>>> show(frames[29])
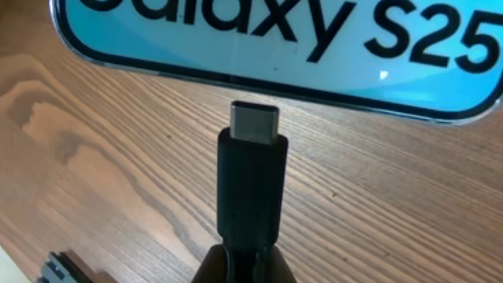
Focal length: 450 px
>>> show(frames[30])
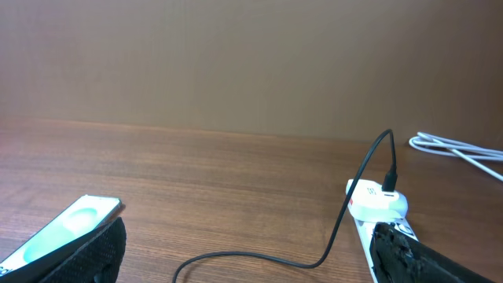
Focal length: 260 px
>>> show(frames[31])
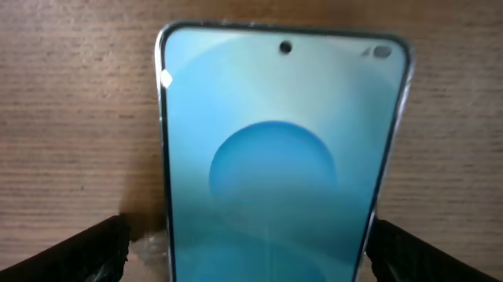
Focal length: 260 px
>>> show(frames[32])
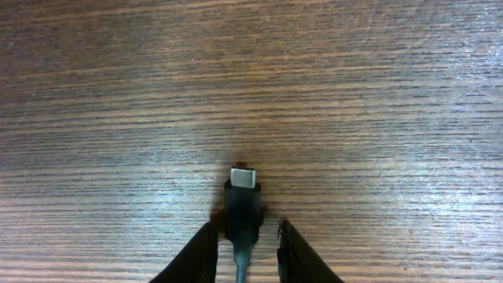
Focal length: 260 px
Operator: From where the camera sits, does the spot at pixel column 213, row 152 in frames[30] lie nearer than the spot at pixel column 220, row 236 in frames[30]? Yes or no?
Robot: No
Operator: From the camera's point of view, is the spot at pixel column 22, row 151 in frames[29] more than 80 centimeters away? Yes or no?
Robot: No
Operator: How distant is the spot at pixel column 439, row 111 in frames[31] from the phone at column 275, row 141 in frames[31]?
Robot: Straight line: 5.7 centimeters.
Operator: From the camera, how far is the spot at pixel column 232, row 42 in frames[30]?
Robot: Approximately 56.5 centimeters.
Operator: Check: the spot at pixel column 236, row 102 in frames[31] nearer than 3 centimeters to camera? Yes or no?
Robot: No
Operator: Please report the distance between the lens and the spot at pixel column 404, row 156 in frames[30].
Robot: About 56.3 centimeters.
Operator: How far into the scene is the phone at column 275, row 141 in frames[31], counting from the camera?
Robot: 7.7 centimeters, roughly.
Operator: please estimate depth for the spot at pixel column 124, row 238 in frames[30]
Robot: Around 9.5 centimeters.
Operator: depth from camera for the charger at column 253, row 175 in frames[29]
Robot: Looks like 8.7 centimeters.
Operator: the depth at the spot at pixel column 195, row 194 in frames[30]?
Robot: Its depth is about 41.8 centimeters.
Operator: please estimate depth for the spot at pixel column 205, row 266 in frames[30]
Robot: The spot at pixel column 205, row 266 in frames[30] sits about 29.5 centimeters away.
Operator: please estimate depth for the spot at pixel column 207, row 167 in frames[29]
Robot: That's 46.0 centimeters.
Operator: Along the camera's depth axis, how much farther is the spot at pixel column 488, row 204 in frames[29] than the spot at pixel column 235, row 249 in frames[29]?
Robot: 24.2 centimeters.
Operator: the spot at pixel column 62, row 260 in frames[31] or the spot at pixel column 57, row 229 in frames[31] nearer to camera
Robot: I'd say the spot at pixel column 62, row 260 in frames[31].
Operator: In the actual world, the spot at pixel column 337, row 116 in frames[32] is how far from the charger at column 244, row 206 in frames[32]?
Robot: The distance is about 4.2 centimeters.
